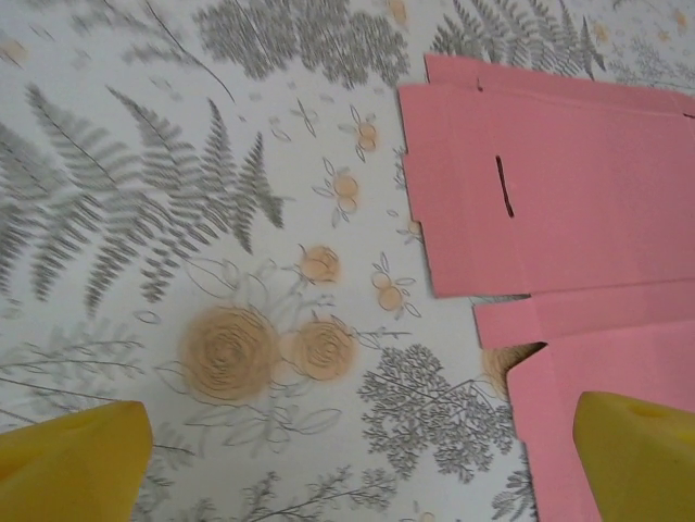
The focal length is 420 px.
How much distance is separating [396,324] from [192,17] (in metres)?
0.186

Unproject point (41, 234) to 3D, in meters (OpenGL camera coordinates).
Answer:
(-0.123, 0.011, -0.166)

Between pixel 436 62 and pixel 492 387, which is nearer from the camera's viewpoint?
pixel 492 387

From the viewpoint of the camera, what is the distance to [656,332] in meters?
0.269

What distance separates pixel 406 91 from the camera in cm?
24.7

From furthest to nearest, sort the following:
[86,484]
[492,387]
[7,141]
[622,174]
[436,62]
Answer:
1. [622,174]
2. [436,62]
3. [492,387]
4. [7,141]
5. [86,484]

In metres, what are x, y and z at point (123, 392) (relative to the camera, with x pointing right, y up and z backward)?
(-0.088, -0.050, -0.162)

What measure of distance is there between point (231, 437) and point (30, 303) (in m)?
0.093

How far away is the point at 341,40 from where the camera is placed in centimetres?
24.2

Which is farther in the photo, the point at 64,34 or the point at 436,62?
the point at 436,62

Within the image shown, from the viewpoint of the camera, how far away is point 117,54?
195 millimetres

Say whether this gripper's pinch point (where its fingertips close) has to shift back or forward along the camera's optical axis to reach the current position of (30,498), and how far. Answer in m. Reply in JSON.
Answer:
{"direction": "back", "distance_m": 0.031}

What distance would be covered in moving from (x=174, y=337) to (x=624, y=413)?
0.512ft

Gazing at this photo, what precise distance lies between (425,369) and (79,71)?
0.210m

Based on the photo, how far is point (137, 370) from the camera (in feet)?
0.543

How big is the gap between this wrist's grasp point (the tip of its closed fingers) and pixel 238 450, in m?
0.100

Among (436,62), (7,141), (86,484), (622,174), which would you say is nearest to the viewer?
(86,484)

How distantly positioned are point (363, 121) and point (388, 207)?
0.166ft

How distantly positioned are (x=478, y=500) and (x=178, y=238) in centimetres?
18.4

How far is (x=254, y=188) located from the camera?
0.660ft

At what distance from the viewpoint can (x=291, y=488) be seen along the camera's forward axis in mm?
174

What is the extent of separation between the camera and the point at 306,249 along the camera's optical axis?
0.202 m

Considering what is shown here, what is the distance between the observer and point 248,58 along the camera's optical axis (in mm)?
218

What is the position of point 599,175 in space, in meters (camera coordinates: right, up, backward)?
(0.171, 0.059, -0.289)

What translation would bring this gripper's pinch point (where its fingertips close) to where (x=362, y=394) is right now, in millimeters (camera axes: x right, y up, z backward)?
(3, -26, -100)

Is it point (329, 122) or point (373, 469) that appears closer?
point (373, 469)

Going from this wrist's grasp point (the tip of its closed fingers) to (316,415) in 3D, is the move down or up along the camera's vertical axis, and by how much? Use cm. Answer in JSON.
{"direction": "down", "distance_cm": 3.3}
